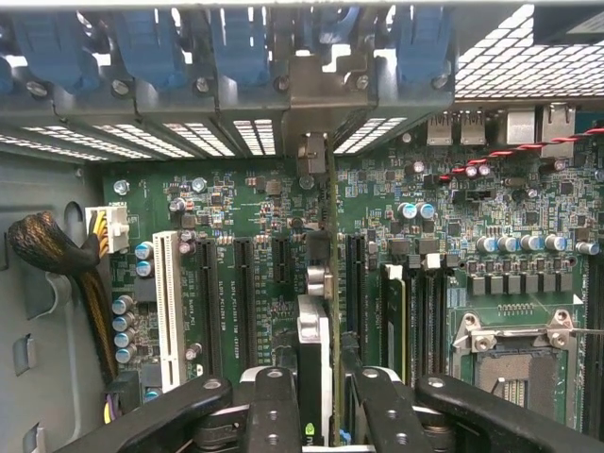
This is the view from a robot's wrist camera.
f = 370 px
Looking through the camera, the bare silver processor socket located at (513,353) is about 21.6 cm away.
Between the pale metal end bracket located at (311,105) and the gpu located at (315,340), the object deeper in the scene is the gpu.
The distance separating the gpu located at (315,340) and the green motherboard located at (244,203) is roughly 9.6 cm.
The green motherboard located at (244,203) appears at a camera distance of 20.4 cm.
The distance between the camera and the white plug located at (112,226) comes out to 18.1 cm.
